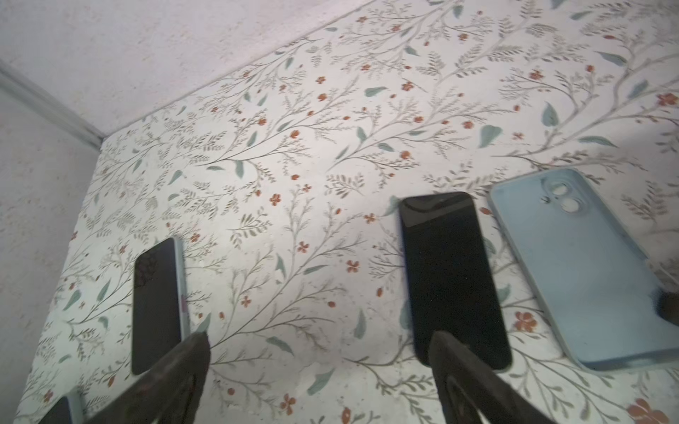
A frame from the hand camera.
Which is farther out, point (521, 148) or point (383, 369)? Point (521, 148).
Who's farther from the camera here, point (589, 149) or point (475, 101)? Point (475, 101).
Point (417, 130) or point (477, 305): which one is nearer the camera? Point (477, 305).
how far is point (451, 233) from point (383, 369) in real life
In mm, please. 132 millimeters.
So how far away from us is point (451, 233) in this picture? In mm, please. 228 millimeters.
how far point (477, 305) from point (589, 149)
In mm, please. 184 millimeters.
